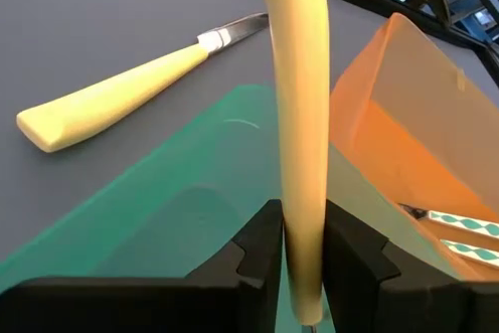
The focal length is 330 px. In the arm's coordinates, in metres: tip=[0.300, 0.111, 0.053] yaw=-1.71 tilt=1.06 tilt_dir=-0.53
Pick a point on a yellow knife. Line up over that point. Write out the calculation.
Yellow knife: at (123, 81)
Where the gripper would land: (211, 260)
Error right in the picture: about -0.061 m
Error up in the picture: about 0.075 m
Picture right, in the arm's axes = (cos(yaw), sin(yaw)) = (cos(-1.71), sin(-1.71)) = (-0.139, -0.990)
Picture up, in the arm's axes = (-sin(yaw), cos(yaw)) = (0.990, -0.139)
Move = error right * picture right + error up * picture up = -0.061 * (-0.139, -0.990) + 0.075 * (0.990, -0.139) = (0.083, 0.050) m
Target = tip + move = (0.300, 0.111) + (0.083, 0.050) = (0.383, 0.161) m
Length of the move = sqrt(0.083^2 + 0.050^2) = 0.097 m
Already lined up (within 0.02 m)? 0.097 >= 0.02, so no
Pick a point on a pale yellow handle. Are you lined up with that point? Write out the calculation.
Pale yellow handle: at (301, 122)
Where the gripper would land: (211, 260)
Error right in the picture: about -0.021 m, after correcting for the viewing angle (in raw pixels, the point is right of the landing spot)
Error up in the picture: about 0.008 m
Picture right, in the arm's axes = (cos(yaw), sin(yaw)) = (cos(-1.71), sin(-1.71)) = (-0.139, -0.990)
Picture up, in the arm's axes = (-sin(yaw), cos(yaw)) = (0.990, -0.139)
Move = error right * picture right + error up * picture up = -0.021 * (-0.139, -0.990) + 0.008 * (0.990, -0.139) = (0.011, 0.020) m
Target = tip + move = (0.300, 0.111) + (0.011, 0.020) = (0.311, 0.131) m
Length of the move = sqrt(0.011^2 + 0.020^2) = 0.023 m
Lined up (within 0.02 m)? 0.023 >= 0.02, so no
